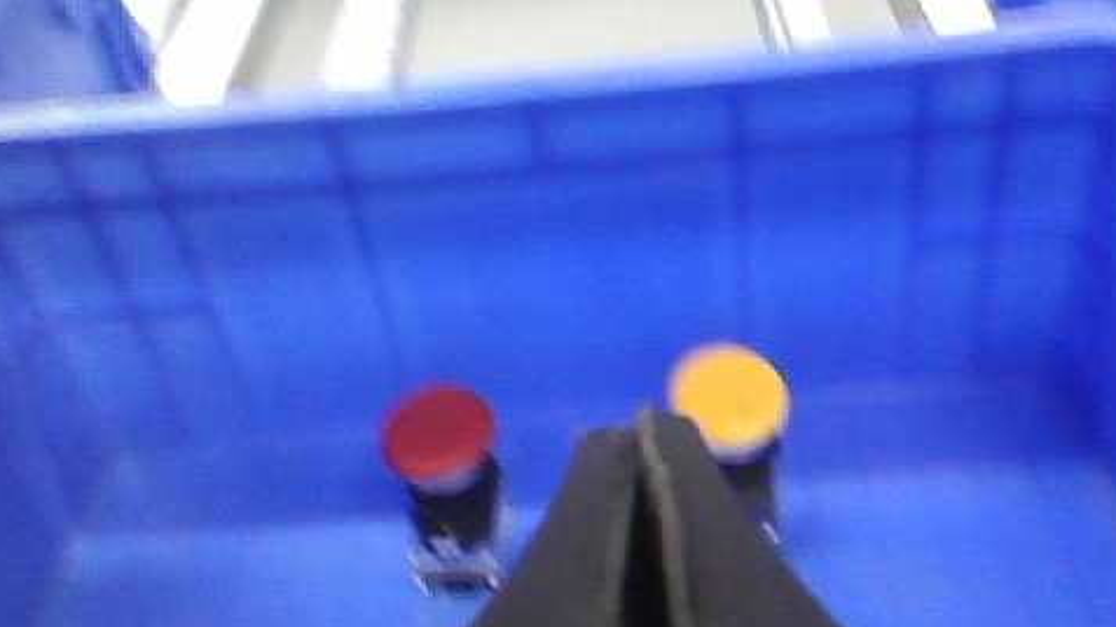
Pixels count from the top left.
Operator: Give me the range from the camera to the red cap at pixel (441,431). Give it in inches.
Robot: 15.3in
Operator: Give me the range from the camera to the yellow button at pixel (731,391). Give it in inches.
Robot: 15.1in
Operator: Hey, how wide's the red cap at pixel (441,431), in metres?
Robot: 0.037m
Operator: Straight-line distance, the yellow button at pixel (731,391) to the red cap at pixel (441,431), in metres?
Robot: 0.098m
